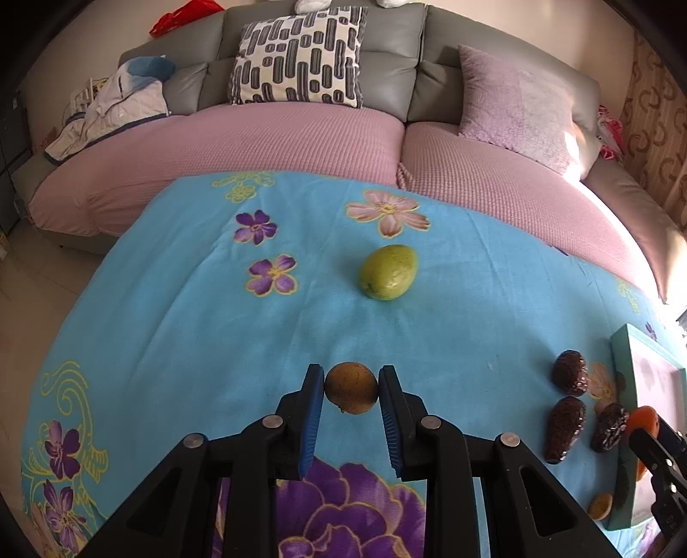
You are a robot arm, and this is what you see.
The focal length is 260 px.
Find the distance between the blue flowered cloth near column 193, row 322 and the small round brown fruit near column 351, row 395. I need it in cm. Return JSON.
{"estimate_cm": 12.6}
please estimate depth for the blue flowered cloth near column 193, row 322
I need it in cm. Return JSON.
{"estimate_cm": 16.6}
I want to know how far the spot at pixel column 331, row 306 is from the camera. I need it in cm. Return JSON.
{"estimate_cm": 19.0}
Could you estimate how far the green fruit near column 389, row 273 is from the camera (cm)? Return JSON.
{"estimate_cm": 18.2}
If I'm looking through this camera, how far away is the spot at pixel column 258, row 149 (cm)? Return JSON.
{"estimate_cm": 36.0}
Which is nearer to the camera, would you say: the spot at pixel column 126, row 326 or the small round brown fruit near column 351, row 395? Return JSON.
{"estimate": "small round brown fruit near column 351, row 395"}
